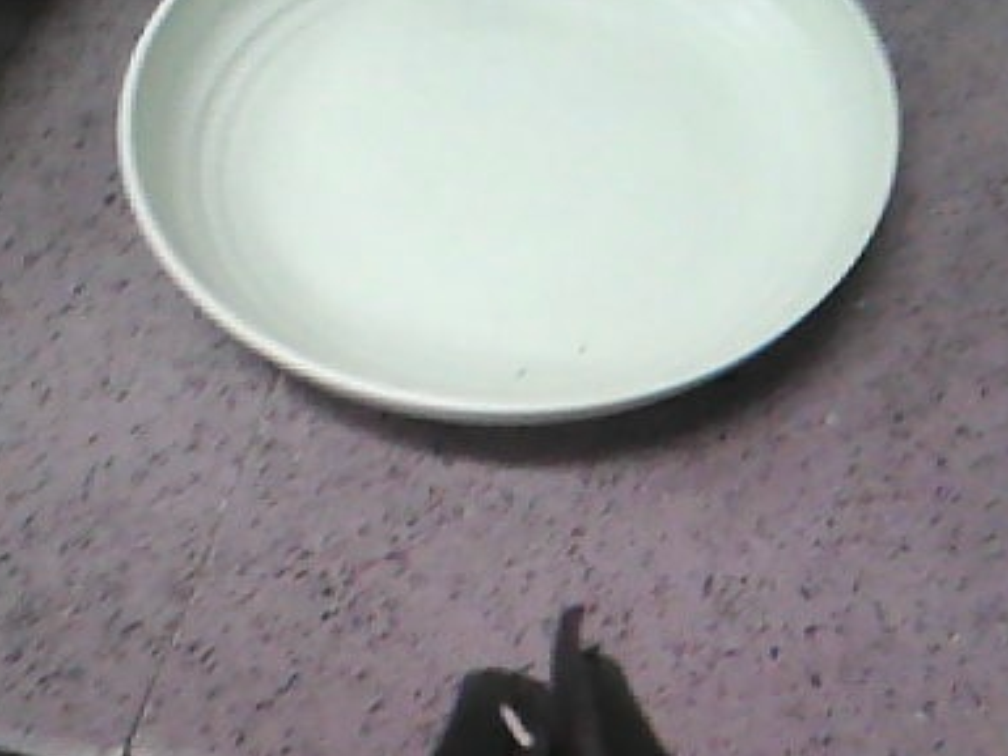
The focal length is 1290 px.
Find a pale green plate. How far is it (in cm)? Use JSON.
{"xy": [504, 137], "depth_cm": 36.1}
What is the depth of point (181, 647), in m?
0.279
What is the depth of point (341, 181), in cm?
35.0
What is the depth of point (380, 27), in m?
0.382
